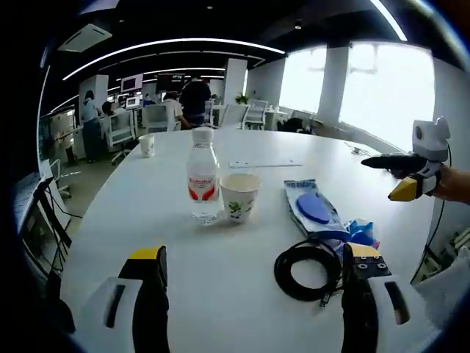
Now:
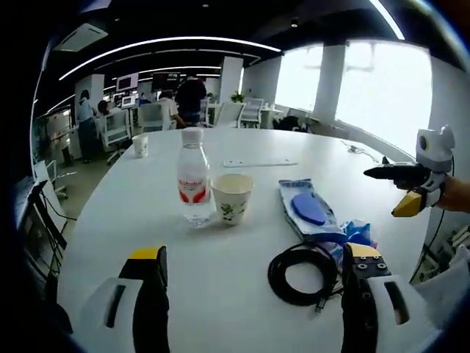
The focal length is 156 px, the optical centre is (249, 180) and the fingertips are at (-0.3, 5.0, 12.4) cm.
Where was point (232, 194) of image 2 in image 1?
[241, 192]
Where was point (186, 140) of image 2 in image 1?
[197, 140]
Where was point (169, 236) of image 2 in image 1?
[175, 234]
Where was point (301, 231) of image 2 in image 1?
[306, 229]
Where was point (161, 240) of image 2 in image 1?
[165, 239]
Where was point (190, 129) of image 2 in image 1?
[199, 129]
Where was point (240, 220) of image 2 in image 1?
[247, 219]
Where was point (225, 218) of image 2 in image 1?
[232, 216]
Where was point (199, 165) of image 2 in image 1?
[209, 164]
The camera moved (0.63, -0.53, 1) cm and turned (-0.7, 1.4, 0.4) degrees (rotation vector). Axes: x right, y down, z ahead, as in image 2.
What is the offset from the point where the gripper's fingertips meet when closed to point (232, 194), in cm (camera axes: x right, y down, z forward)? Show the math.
Same point in image 1: (241, 192)
Lens distortion: small
With the camera's turn undone = (241, 192) rotated by (0.7, -1.4, -0.4) degrees = (237, 190)
Disparity in x = 237 - 232 = 5 px, too small to triangulate
Depth ≈ 24.7 cm
Right of the camera = (x - centre x) * depth / focal length = (232 - 249) * 24.7 / 156 = -2.7 cm
Down from the camera = (y - centre y) * depth / focal length = (194 - 180) * 24.7 / 156 = 2.2 cm
From the fingertips = (right, down, depth) - fingertips = (-2.7, 2.2, 24.7) - (-0.3, 5.0, 12.4) = (-2.4, -2.8, 12.3) cm
Between the fingers? no
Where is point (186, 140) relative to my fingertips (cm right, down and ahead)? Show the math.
Same point in image 1: (197, 140)
Lens distortion: small
With the camera's turn undone = (197, 140) rotated by (0.7, -1.4, -0.4) degrees = (192, 138)
Disparity in x = 192 - 186 = 6 px, too small to triangulate
Depth ≈ 20.1 cm
Right of the camera ≈ -8.7 cm
Down from the camera ≈ -5.6 cm
From the fingertips = (right, down, depth) - fingertips = (-8.7, -5.6, 20.1) - (-0.3, 5.0, 12.4) = (-8.4, -10.6, 7.7) cm
Between the fingers? no
